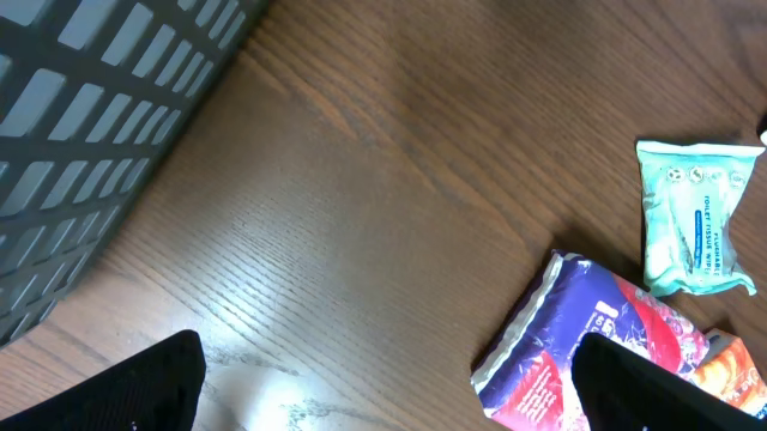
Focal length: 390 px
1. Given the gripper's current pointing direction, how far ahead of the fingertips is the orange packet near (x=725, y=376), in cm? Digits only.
14.9
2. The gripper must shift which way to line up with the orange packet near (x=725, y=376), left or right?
right
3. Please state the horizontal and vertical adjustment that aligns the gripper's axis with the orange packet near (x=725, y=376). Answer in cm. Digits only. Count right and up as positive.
(27.0, -17.7)
